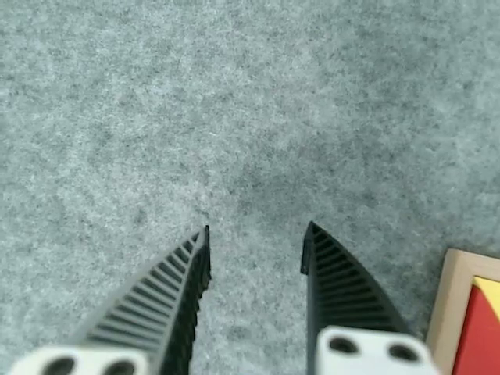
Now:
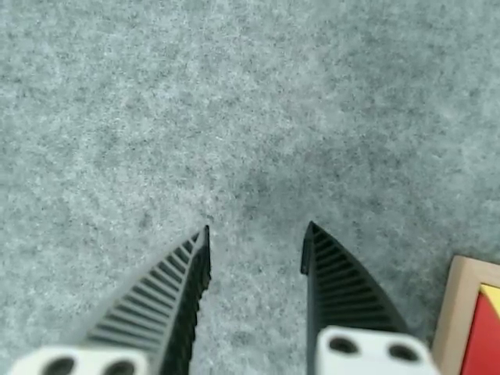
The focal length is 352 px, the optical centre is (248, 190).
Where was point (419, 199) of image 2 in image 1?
[413, 193]
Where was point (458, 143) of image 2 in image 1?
[451, 136]
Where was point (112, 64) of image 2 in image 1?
[104, 60]
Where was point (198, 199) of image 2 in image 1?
[192, 195]
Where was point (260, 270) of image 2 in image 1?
[255, 265]
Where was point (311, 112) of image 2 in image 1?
[305, 106]
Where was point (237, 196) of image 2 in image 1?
[231, 192]
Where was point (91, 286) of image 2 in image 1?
[87, 282]
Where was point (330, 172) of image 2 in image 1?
[324, 166]
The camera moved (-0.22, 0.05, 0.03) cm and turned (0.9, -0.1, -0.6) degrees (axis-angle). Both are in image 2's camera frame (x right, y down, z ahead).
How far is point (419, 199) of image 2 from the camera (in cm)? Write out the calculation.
Same point in image 1: (413, 193)
Lens distortion: small
With the camera's turn undone = (413, 193) rotated by (-0.9, 0.1, 0.6) degrees = (414, 200)
Parallax in x = 414 - 419 = -5 px, too small to triangulate
Depth by eye ≈ 15.6 cm
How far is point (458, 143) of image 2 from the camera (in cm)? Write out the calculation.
Same point in image 1: (451, 136)
Lens distortion: small
With the camera's turn undone = (451, 136) rotated by (-0.9, 0.1, 0.6) degrees = (452, 144)
Parallax in x = 452 - 458 = -6 px, too small to triangulate
Depth by eye ≈ 15.6 cm
